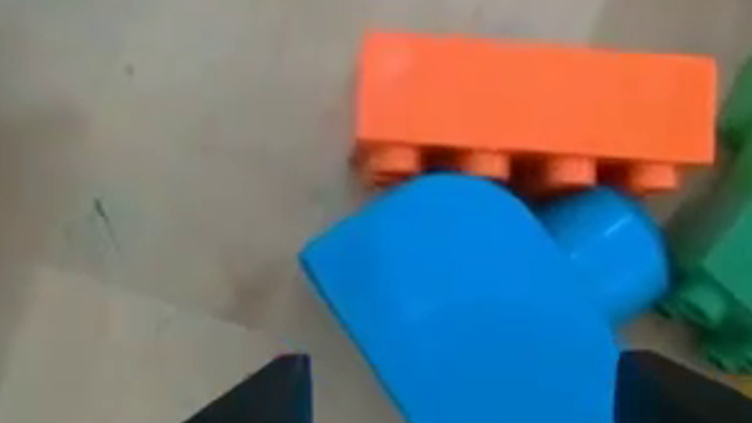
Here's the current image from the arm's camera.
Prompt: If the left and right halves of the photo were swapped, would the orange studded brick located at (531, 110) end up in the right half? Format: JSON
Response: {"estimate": "no"}

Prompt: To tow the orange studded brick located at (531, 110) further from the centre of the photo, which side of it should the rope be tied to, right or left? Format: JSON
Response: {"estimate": "right"}

